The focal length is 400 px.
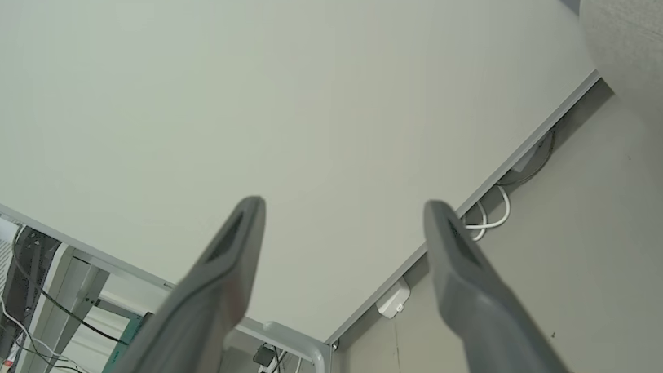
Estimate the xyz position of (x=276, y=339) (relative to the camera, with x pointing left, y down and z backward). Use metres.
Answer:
(0.144, 0.396, -1.031)

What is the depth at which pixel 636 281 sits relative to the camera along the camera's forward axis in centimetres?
52.1

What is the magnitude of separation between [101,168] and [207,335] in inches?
33.28

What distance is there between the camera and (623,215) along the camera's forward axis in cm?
58.7

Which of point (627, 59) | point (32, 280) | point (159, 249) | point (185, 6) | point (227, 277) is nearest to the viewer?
point (227, 277)

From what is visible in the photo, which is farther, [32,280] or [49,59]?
[32,280]

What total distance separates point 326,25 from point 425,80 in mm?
194

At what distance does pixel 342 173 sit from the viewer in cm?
79.7

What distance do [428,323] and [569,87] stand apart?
1.798 feet

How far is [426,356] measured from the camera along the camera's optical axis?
2.674ft

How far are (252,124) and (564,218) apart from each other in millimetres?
585

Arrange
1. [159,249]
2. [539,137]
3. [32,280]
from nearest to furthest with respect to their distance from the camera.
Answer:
[539,137] < [159,249] < [32,280]

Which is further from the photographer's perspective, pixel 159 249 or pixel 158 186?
pixel 159 249

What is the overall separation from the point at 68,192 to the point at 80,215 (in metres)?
0.057

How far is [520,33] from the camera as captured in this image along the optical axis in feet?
2.146

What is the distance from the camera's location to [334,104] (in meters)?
0.723

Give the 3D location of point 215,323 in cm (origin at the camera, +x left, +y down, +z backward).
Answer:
(2.2, 2.6, -7.6)

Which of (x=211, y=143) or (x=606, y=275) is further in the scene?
(x=211, y=143)

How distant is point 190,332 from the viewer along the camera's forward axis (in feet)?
0.230

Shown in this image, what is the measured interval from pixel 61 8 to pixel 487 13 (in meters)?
0.687

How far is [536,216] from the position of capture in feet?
2.439

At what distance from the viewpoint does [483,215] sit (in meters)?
0.869

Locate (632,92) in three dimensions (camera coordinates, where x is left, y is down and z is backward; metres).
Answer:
(-0.273, -0.085, -0.346)
